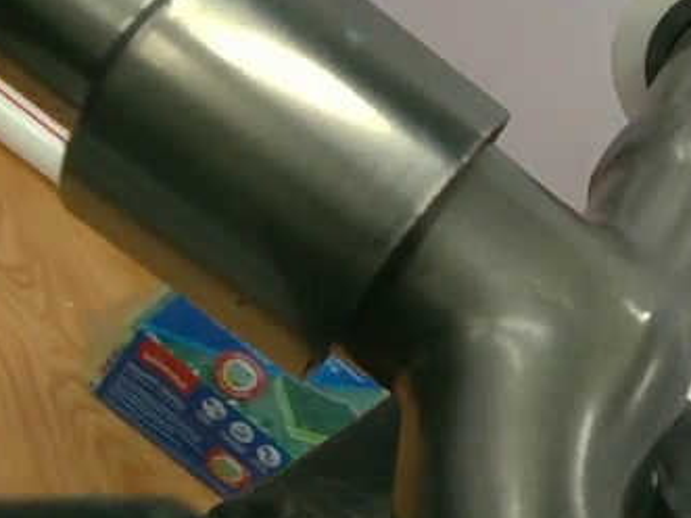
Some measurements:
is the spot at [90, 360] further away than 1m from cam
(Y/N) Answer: N.
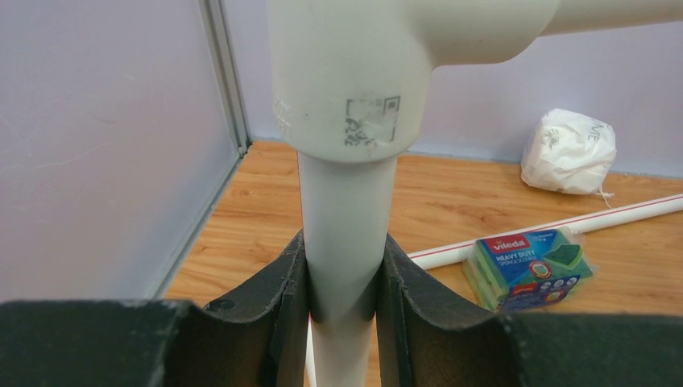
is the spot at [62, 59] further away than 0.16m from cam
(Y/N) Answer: Y.
